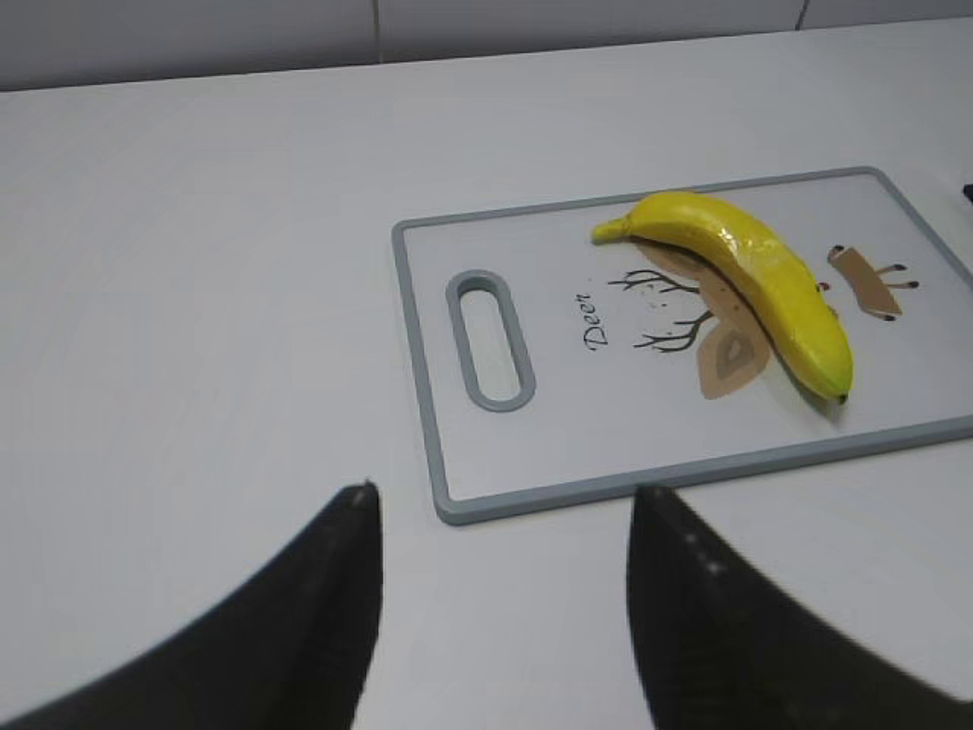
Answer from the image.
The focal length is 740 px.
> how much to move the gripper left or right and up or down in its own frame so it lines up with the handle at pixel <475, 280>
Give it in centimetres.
left by 1.4cm, down by 5.8cm
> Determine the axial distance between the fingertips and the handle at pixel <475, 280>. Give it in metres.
0.368m
